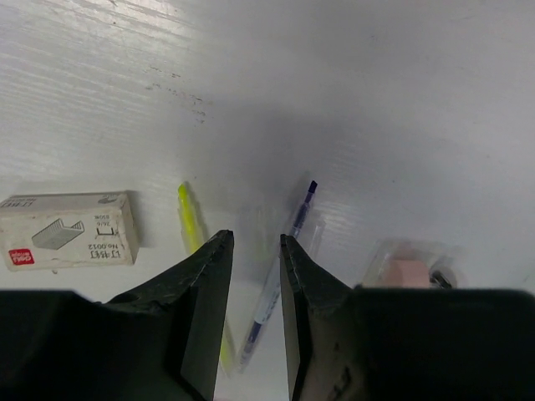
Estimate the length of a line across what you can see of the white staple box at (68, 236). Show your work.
Real size ≈ 3.3 cm
Endpoints: (67, 194), (70, 266)
Size in the image = sqrt((70 - 67)^2 + (266 - 194)^2) = 72 px
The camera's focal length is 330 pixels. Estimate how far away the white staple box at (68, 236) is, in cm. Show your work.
Depth = focal length * real size / size in the image = 330 * 3.3 / 72 = 15.1 cm
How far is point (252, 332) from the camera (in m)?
0.205
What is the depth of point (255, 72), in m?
0.131
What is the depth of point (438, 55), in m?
0.136
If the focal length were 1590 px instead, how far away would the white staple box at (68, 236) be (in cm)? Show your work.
Depth = focal length * real size / size in the image = 1590 * 3.3 / 72 = 72.9 cm
